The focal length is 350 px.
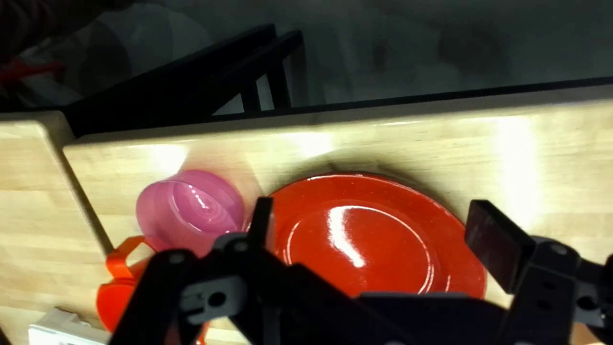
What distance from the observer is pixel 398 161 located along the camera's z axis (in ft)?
1.07

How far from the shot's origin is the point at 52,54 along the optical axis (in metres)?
1.50

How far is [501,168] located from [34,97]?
194.0cm

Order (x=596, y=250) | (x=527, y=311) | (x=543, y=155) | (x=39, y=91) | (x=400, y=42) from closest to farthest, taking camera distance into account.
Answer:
(x=527, y=311) < (x=543, y=155) < (x=596, y=250) < (x=400, y=42) < (x=39, y=91)

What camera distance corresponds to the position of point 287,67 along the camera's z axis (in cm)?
124.2

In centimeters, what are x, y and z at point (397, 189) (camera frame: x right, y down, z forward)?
(8.2, 1.5, 31.9)

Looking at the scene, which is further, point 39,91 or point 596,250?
point 39,91

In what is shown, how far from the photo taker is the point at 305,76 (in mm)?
1241

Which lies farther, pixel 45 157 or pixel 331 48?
pixel 331 48

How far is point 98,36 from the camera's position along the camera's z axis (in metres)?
1.41

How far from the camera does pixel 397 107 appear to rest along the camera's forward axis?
1.071ft

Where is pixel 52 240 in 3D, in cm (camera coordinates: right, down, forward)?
(-36.5, 9.8, 50.5)

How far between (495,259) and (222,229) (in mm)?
324

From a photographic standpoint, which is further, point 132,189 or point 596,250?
point 132,189

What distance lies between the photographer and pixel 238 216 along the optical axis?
386 millimetres

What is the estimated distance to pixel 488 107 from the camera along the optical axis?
29.2 cm

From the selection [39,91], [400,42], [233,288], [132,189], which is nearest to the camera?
[233,288]

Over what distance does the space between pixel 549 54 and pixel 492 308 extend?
1.21 m

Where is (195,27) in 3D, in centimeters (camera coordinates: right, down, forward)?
(-40.6, -53.3, 128.4)

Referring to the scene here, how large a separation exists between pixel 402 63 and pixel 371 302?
45.31 inches

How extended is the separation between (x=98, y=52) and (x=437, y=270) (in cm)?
157.3

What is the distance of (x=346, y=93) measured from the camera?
122.8 cm

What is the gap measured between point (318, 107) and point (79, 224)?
36.3cm
